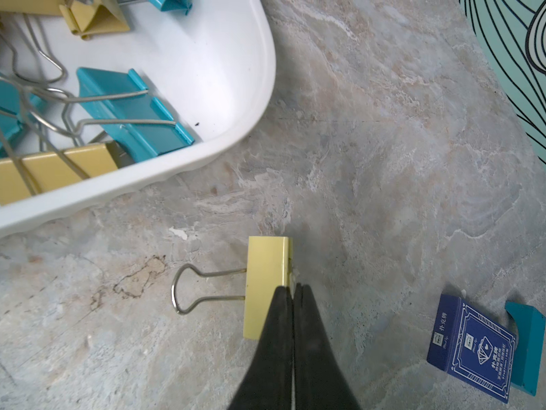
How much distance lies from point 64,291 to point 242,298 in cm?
9.3

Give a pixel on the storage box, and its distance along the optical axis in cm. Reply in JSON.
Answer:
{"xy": [169, 168], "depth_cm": 9.9}

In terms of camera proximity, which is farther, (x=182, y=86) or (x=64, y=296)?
(x=182, y=86)

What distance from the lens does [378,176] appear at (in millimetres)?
211

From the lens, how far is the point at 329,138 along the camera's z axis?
7.83 inches

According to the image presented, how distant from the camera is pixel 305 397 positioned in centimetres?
5.2

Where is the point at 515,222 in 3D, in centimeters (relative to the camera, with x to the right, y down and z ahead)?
(31.1, 2.1, 27.1)

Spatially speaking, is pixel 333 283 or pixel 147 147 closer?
pixel 147 147

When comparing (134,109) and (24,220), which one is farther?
(134,109)

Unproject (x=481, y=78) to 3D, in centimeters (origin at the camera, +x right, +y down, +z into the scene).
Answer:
(30.3, -17.1, 31.0)

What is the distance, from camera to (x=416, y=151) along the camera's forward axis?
0.769 feet

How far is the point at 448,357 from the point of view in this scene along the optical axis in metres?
0.177

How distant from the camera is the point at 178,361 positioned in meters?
0.139

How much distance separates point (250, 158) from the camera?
171 mm

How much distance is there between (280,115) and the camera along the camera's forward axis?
18.6 cm

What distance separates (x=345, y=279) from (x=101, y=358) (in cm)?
15.8

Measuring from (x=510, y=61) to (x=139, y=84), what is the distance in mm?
445

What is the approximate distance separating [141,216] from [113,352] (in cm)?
6.9
